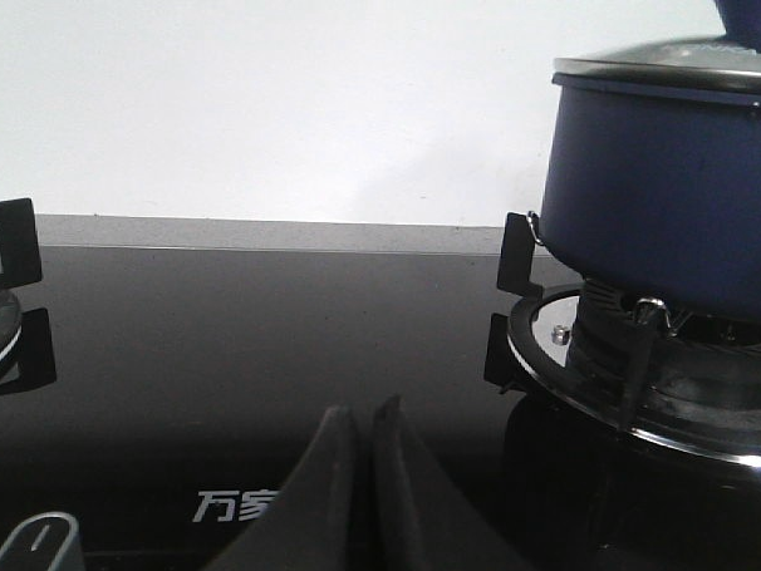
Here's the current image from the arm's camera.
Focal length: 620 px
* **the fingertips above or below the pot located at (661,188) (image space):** below
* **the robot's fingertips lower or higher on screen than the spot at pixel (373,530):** higher
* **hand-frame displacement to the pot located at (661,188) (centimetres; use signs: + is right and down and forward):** 11.5, -1.9, 13.7
